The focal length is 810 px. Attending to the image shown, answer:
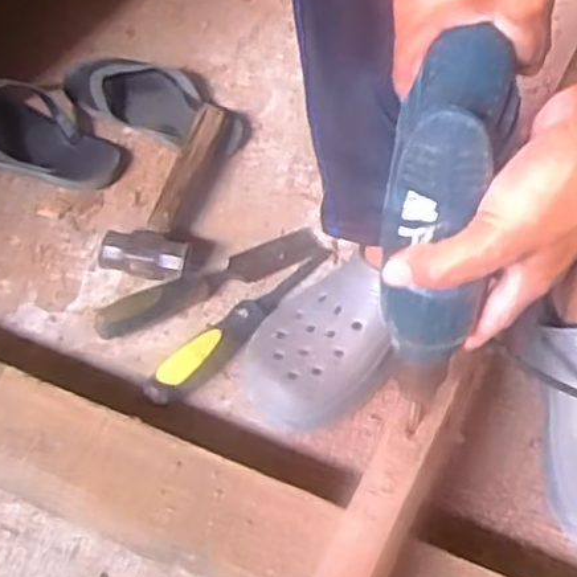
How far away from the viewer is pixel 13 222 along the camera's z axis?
88.9cm

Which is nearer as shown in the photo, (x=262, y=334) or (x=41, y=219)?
(x=262, y=334)

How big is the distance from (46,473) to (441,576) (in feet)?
1.027

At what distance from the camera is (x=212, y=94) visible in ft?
3.284

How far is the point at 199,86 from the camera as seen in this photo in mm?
1001

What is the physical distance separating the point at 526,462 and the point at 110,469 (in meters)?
0.340

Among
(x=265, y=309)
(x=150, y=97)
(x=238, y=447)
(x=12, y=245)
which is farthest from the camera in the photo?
(x=150, y=97)

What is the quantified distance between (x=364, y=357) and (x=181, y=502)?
0.191m

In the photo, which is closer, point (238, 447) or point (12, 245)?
point (238, 447)

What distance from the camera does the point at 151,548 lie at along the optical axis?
0.610m

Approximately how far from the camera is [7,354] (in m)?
0.770

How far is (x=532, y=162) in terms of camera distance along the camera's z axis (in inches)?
14.33

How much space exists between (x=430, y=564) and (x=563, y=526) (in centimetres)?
11.5

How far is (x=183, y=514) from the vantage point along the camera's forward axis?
62.0cm

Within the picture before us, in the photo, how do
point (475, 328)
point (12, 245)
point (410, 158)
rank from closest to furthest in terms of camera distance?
point (410, 158)
point (475, 328)
point (12, 245)

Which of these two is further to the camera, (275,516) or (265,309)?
(265,309)

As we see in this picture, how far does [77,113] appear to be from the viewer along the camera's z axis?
975mm

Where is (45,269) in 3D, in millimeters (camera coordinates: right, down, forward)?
(-252, -20, 842)

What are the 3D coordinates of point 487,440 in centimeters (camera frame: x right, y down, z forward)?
(16.9, 12.9, 69.5)

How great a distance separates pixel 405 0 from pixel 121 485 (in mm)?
425

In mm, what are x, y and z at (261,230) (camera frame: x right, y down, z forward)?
(-29, -61, 862)

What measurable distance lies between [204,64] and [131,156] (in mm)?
193

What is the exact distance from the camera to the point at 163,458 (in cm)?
64.3
